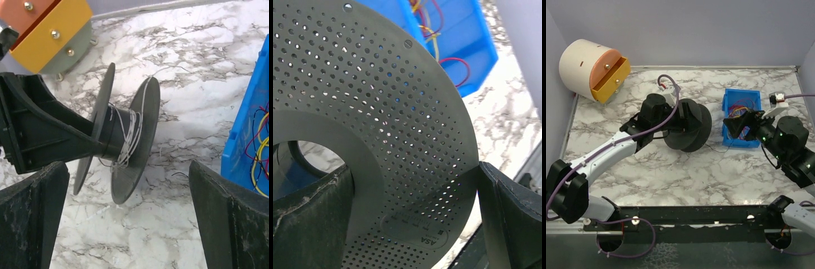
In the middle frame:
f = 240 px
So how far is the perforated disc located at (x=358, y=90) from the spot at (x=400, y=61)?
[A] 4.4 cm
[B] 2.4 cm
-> [B]
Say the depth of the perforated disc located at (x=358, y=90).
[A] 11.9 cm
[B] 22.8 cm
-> [A]
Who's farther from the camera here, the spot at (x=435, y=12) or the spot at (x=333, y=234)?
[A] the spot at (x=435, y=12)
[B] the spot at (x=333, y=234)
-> [A]
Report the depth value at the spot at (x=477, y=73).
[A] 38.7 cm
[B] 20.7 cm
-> [A]
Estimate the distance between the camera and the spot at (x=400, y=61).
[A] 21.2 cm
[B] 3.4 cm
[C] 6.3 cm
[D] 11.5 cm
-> [D]
